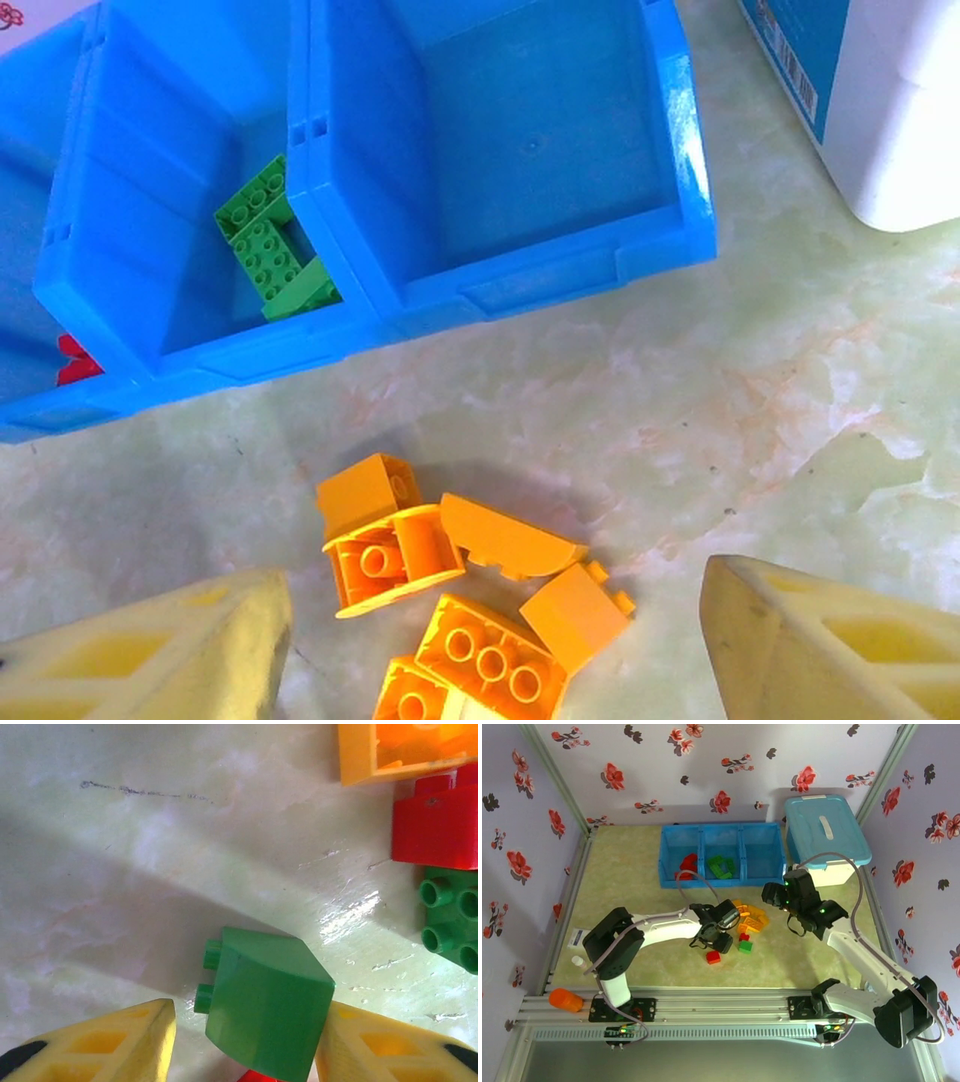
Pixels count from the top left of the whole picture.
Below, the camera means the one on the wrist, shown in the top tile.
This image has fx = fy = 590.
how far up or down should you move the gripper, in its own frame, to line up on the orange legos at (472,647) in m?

0.142 m down

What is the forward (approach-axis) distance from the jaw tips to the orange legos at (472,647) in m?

Roughly 0.105 m

